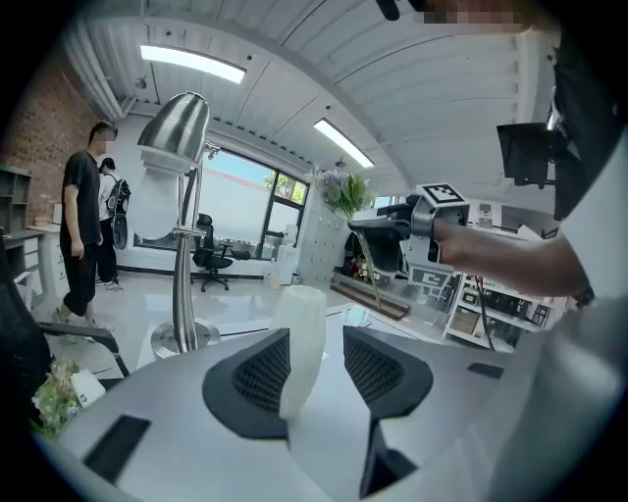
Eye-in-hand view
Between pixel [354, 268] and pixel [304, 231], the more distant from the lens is pixel [354, 268].
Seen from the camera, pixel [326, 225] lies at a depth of 3.45 m.
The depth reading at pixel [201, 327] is 0.27 m.
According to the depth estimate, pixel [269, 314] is 1.85 m from the camera.
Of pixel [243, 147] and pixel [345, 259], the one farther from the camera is pixel [345, 259].
